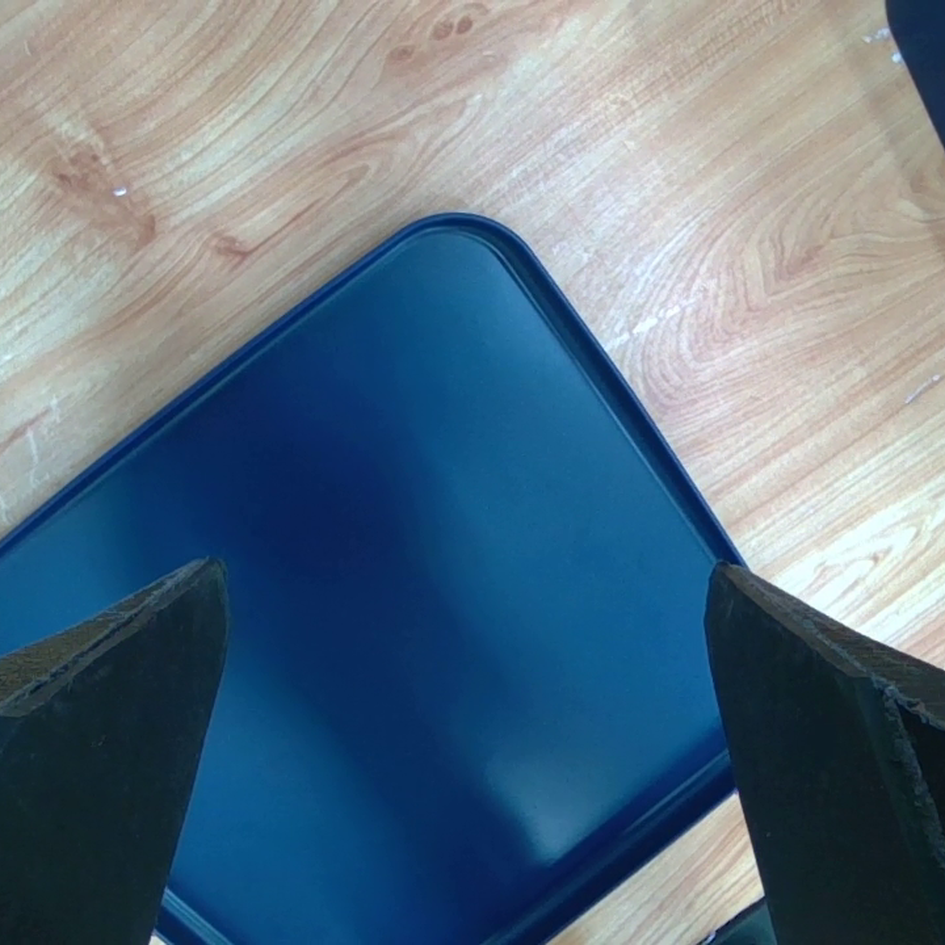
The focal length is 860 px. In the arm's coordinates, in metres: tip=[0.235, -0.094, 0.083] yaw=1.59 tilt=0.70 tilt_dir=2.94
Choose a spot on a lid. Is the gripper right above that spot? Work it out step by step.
Lid: pixel (369, 454)
Going straight down, the gripper lands at: (414, 496)
Offset right in the image: about -0.012 m
Offset up in the image: about 0.011 m
Image right, in the arm's axes = (cos(yaw), sin(yaw)) = (cos(1.59), sin(1.59)) = (-0.019, 1.000)
Image up, in the arm's axes = (-sin(yaw), cos(yaw)) = (-1.000, -0.019)
Move = offset right * image right + offset up * image up = -0.012 * (-0.019, 1.000) + 0.011 * (-1.000, -0.019) = (-0.011, -0.012) m
Goal = tip + move = (0.235, -0.094) + (-0.011, -0.012) = (0.224, -0.106) m
Distance to move = sqrt((-0.011)^2 + (-0.012)^2) = 0.016 m
Lined up (within 0.02 m)? 0.016 < 0.02, so yes
